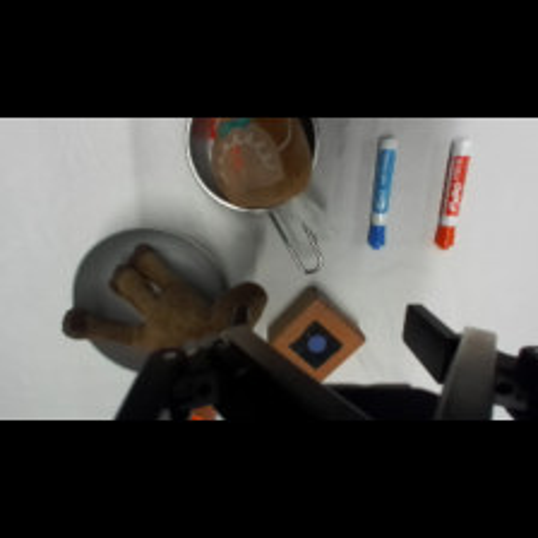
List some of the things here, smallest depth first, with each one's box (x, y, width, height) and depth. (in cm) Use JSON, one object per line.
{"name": "brown stuffed animal", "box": [62, 245, 205, 106], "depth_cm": 29.0}
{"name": "blue marker", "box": [367, 137, 29, 113], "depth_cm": 32.3}
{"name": "metal pot", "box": [185, 118, 139, 156], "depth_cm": 32.6}
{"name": "red marker", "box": [435, 139, 38, 111], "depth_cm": 32.8}
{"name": "orange wooden block", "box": [269, 288, 96, 94], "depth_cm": 35.9}
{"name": "gray plate", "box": [74, 231, 154, 141], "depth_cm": 36.6}

